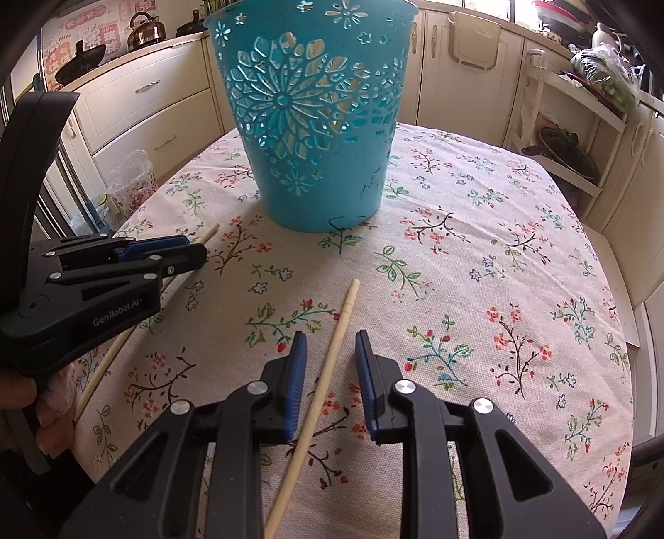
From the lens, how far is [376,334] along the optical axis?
13.2cm

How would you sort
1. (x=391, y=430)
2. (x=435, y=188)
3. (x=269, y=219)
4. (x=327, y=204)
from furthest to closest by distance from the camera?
(x=435, y=188) → (x=269, y=219) → (x=327, y=204) → (x=391, y=430)

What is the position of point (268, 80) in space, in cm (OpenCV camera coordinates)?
(-3.1, -9.5, 9.3)

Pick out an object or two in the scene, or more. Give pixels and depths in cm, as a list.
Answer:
- tabletop [477, 249]: 16.8 cm

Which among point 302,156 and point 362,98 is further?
point 302,156

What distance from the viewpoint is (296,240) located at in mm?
179

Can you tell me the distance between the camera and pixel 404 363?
4.73 inches

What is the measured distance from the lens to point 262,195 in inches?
7.09

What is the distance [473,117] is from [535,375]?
1.005m

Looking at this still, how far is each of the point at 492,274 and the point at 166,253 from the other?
21.3 cm

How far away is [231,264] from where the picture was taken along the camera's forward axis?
0.166 meters

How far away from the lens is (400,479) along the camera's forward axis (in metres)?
0.083

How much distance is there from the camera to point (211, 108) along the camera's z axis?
1.094 m

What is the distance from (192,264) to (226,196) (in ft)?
0.309

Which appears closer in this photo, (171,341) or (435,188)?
(171,341)

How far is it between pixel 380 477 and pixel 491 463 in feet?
0.203

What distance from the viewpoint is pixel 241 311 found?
5.64 inches

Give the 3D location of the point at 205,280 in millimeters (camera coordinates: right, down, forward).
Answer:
(-86, 2, 158)
